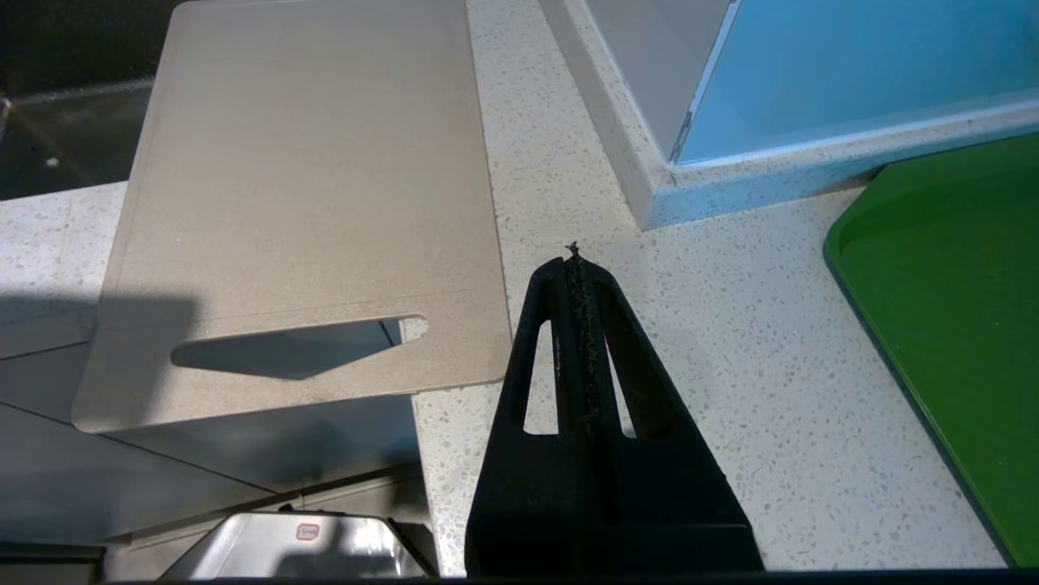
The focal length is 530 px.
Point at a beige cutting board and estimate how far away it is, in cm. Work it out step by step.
Location: (308, 218)
Endpoints: (119, 221), (487, 174)
Span in pixels = sqrt((487 - 119)^2 + (221 - 174)^2) = 371 px
Real span ≈ 25.9 cm
Distance from the camera = focal length * real span / span in pixels = 530 * 25.9 / 371 = 37.0 cm
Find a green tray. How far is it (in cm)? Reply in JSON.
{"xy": [932, 240], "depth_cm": 36.5}
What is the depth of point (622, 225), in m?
0.366
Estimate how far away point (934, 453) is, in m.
0.296
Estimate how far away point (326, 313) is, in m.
0.330
